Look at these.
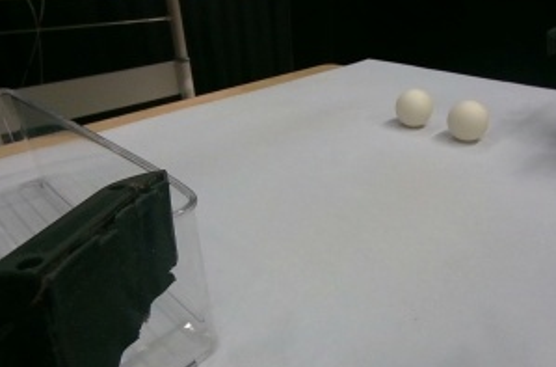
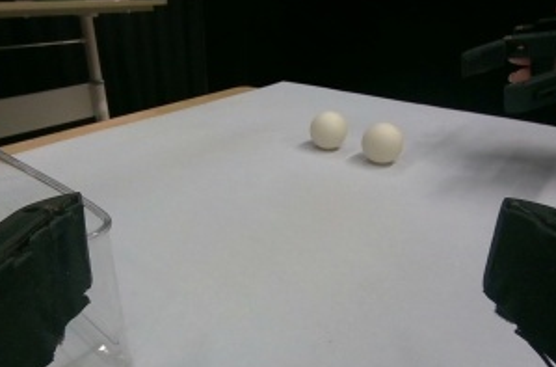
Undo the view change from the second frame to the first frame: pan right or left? right
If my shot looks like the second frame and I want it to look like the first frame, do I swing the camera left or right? left
